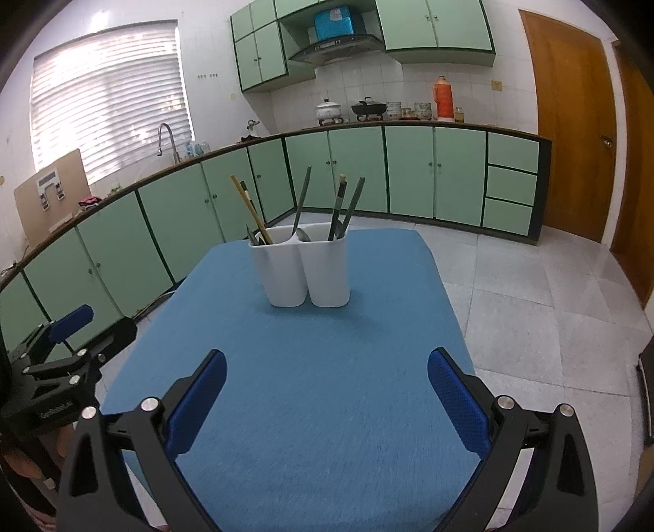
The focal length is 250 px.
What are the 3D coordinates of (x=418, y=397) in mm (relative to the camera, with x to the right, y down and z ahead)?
(109, 141, 262)

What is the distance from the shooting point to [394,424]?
240 millimetres

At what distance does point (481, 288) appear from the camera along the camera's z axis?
1.142m

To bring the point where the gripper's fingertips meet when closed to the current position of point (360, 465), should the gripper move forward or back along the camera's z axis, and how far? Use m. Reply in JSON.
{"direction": "forward", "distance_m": 0.077}

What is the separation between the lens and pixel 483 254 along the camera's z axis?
4.540ft

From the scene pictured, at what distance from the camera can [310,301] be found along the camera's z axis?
0.439 metres

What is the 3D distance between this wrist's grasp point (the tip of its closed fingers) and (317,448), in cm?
17.9

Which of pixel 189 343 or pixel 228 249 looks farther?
pixel 228 249

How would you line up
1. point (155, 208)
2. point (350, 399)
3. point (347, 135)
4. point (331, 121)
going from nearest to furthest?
point (350, 399), point (155, 208), point (347, 135), point (331, 121)

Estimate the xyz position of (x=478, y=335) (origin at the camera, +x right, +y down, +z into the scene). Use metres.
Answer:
(0.650, 0.243, 0.915)

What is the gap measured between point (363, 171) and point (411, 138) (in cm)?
48.9

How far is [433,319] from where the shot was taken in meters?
0.359

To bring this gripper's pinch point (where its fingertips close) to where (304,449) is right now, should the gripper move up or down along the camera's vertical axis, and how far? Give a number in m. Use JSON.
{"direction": "down", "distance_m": 0.150}

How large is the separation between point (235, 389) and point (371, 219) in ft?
6.169

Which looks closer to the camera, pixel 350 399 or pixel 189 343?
pixel 350 399

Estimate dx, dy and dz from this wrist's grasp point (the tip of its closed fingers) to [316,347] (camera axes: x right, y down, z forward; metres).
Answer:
(-0.015, 0.062, 0.224)

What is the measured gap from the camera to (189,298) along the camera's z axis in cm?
49.9

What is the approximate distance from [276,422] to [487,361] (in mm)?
894

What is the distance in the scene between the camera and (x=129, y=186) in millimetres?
1056

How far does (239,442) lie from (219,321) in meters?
0.239

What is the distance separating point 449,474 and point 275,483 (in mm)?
181

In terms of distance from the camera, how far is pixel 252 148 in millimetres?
1773

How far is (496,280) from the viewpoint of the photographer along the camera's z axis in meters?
1.166

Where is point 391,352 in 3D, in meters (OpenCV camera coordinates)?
(0.089, 0.101, 0.325)

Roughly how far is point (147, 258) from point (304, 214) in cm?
147.7

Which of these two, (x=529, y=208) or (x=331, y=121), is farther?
(x=331, y=121)

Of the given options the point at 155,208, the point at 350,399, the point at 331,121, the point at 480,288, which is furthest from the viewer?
the point at 331,121
